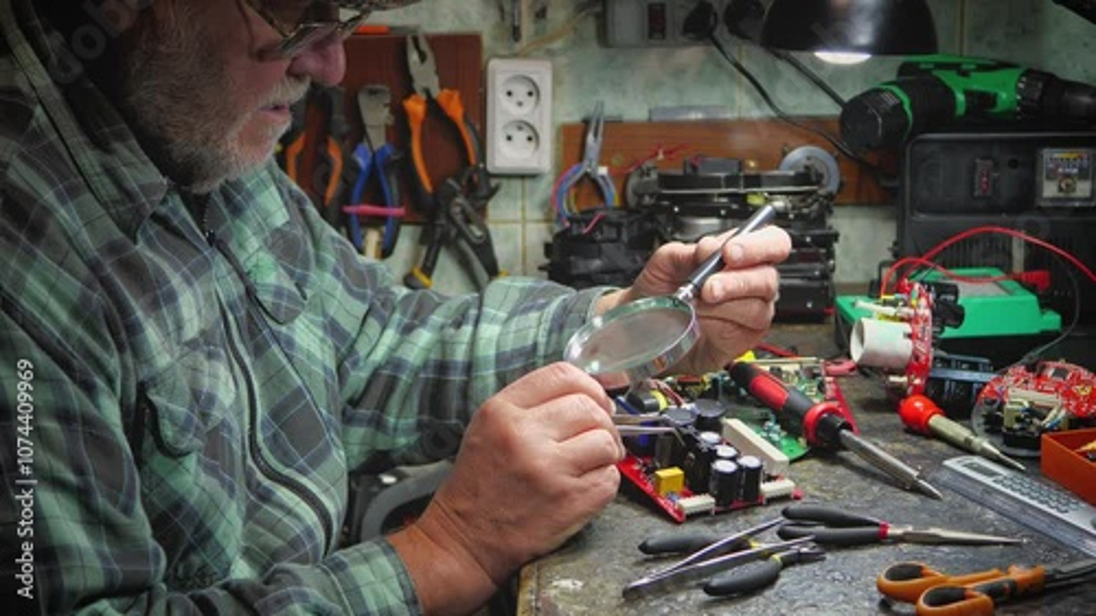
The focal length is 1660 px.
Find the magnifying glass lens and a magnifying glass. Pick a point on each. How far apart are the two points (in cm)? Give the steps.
Magnifying glass lens: at (630, 340), depth ≈ 106.9 cm
Magnifying glass: at (647, 327), depth ≈ 107.0 cm
Gap in the image plane ≈ 1.4 cm
Depth gap = 107.0 − 106.9 = 0.1 cm
Straight-line distance = √(gap in the image plane² + depth gap²) = √(1.4² + 0.1²) = 1.4 cm
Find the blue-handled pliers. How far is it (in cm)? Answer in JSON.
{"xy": [378, 165], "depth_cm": 157.1}
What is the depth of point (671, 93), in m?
1.60
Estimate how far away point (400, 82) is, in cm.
159.3
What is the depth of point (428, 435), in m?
1.16
